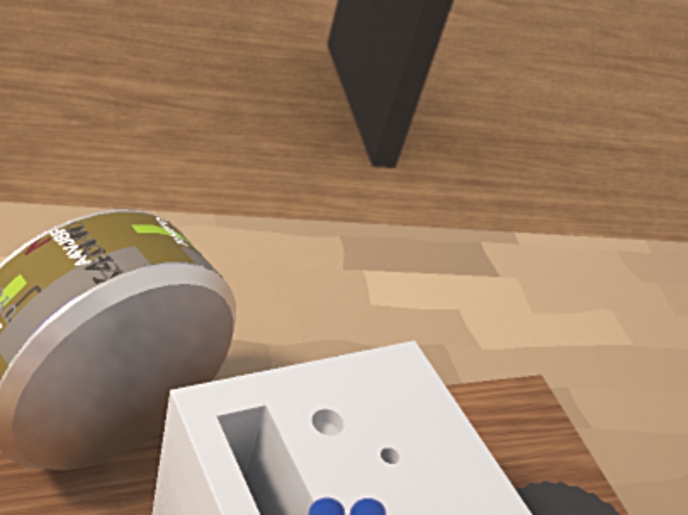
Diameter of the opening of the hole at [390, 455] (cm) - 0.5 cm
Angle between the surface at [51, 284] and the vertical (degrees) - 62°
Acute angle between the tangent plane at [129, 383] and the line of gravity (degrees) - 0°
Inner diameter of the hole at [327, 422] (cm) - 0.9 cm
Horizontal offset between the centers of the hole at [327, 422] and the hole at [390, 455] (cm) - 1.9 cm
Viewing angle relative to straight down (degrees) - 51°
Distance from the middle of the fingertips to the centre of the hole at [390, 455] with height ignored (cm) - 5.2 cm
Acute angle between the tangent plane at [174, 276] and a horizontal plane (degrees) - 50°
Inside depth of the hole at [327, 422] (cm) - 0.6 cm
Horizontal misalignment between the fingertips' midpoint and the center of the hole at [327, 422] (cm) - 5.6 cm
